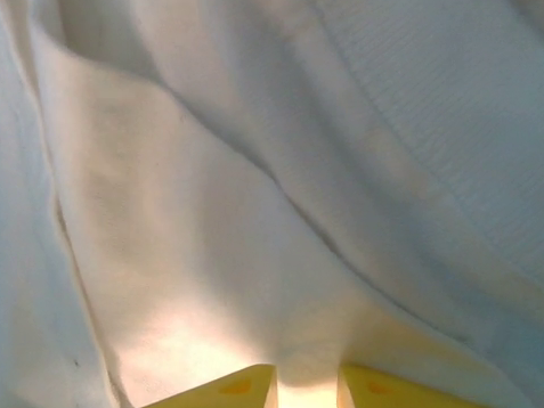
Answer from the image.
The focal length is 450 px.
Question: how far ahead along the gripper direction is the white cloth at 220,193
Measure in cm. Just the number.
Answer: 1.5

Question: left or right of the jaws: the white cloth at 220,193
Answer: left

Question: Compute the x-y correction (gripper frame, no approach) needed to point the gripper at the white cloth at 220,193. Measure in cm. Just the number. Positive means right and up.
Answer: -1.8, 3.7

